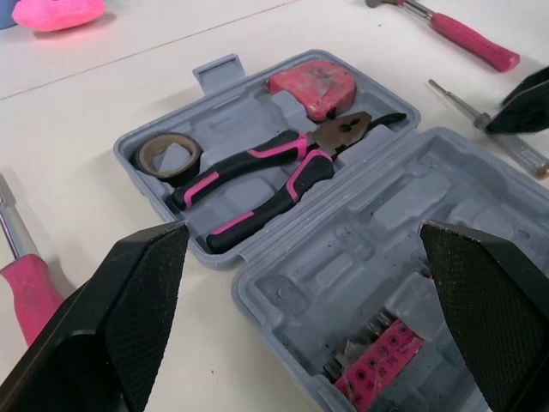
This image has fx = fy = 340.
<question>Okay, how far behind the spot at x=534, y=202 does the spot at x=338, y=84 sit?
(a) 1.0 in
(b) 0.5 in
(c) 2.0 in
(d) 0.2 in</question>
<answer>(c)</answer>
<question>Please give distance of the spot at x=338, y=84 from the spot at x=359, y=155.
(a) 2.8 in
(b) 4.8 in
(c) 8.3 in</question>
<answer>(a)</answer>
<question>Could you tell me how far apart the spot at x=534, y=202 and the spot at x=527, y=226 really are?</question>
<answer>0.7 in</answer>
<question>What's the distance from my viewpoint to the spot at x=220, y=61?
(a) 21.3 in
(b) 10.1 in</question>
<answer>(b)</answer>
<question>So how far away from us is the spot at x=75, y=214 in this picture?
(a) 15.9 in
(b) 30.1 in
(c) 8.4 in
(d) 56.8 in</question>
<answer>(c)</answer>
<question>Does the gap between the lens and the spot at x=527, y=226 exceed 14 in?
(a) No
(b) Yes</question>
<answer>(a)</answer>
